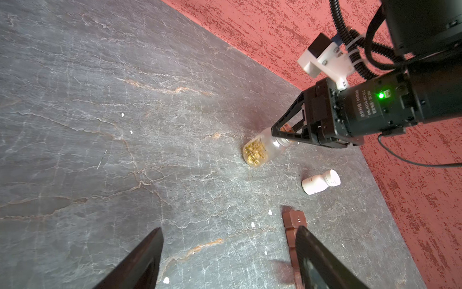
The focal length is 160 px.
Prompt: How far do I need to slide sideways to line up with the white bottle at (320, 184)?
Response: right: 20.3 cm

Prompt: How much approach distance remains between the fingertips and the white bottle at (320, 184)?
Response: ~21.7 cm

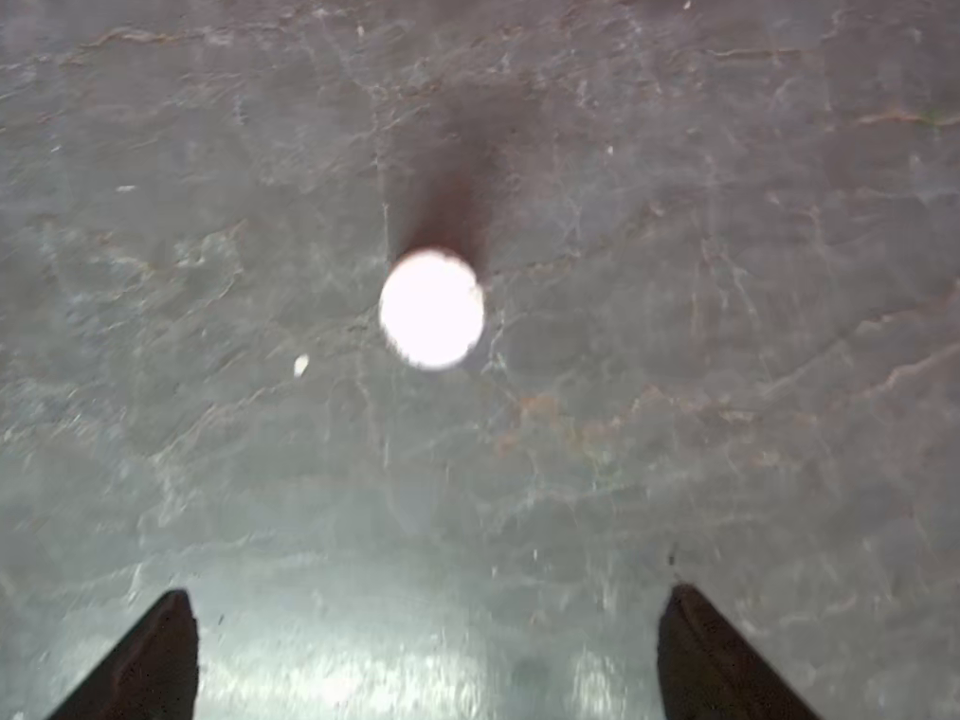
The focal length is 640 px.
Prompt: How far do I need to slide sideways to line up with the white bottle at (430, 310)?
Response: right: 0.5 cm

Prompt: How much approach distance remains between the fingertips and the white bottle at (430, 310)?
Response: ~10.1 cm

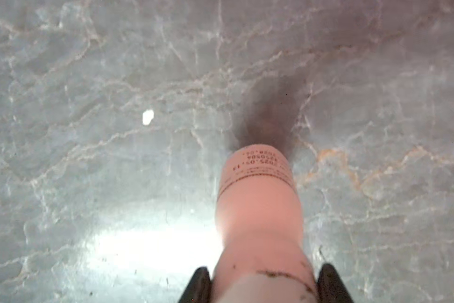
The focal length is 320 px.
Prompt: How far do I need to slide sideways to line up with the upright white bottle at (259, 204)?
Response: right: 0.2 cm

Prompt: How much approach distance remains between the fingertips and the upright white bottle at (259, 204)?
Response: ~2.2 cm

